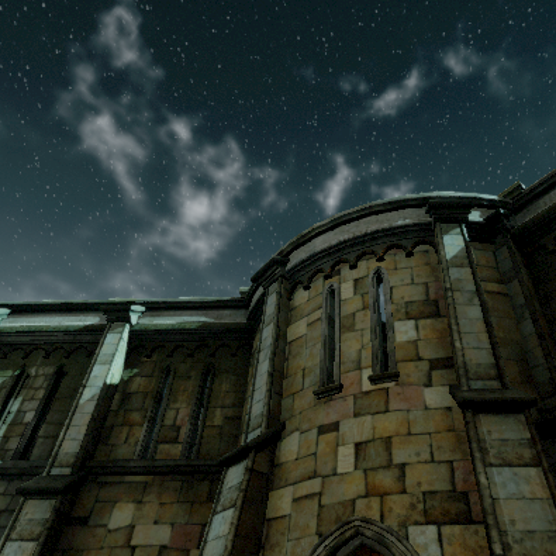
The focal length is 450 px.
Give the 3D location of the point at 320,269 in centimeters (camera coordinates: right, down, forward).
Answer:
(94, -14, 966)

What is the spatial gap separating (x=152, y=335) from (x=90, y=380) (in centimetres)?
177

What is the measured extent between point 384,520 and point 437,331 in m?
3.26

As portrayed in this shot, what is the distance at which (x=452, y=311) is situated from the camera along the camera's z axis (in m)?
7.12

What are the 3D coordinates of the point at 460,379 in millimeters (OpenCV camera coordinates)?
(2713, 1501, 6227)

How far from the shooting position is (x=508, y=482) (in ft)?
15.6

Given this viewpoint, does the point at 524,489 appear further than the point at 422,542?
No

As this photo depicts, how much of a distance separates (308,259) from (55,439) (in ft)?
22.3

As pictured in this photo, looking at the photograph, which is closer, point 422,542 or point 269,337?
point 422,542

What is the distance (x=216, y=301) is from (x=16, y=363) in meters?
5.02

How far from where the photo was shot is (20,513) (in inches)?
336

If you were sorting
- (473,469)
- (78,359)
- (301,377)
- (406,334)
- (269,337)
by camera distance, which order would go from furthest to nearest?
(78,359) > (269,337) > (301,377) > (406,334) > (473,469)

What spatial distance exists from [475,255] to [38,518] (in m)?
9.48

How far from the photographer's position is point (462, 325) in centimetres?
693

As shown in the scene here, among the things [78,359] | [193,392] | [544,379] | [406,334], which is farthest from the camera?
[78,359]

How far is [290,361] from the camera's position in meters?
8.73

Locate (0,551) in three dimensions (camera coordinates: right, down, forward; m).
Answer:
(-4.76, 4.77, 8.03)

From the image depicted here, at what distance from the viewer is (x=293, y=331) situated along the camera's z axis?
9.24 metres

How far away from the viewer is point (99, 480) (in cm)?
939

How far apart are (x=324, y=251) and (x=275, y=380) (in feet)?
9.88

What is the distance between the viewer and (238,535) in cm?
626

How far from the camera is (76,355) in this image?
1193 cm

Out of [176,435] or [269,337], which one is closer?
[269,337]
